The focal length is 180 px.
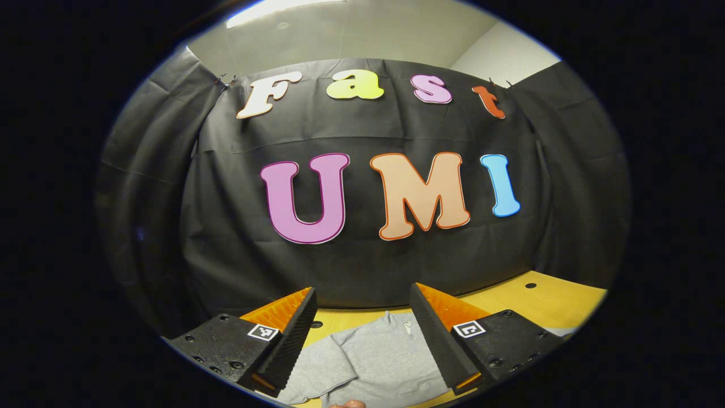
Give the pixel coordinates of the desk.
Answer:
[544,304]

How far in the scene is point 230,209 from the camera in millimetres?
543

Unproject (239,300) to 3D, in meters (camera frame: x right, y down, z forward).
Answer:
(-0.482, 0.418, 0.500)

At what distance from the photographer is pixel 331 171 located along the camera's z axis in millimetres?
559

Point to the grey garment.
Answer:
(379,357)

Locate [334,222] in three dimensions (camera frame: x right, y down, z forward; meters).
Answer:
(-0.087, 0.057, 0.565)

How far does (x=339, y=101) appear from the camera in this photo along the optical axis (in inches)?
24.10

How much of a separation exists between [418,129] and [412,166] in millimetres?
184

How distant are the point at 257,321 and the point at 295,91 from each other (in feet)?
2.94

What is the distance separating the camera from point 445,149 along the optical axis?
1.978 feet

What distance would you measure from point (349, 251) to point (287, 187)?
31.5 cm

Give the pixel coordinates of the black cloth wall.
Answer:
(362,260)

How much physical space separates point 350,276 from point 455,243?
385 millimetres

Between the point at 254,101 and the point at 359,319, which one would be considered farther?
the point at 254,101

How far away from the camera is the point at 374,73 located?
25.35 inches

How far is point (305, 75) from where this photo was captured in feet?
2.11

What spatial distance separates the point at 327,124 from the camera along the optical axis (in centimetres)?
59.7

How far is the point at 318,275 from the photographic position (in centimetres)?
56.4
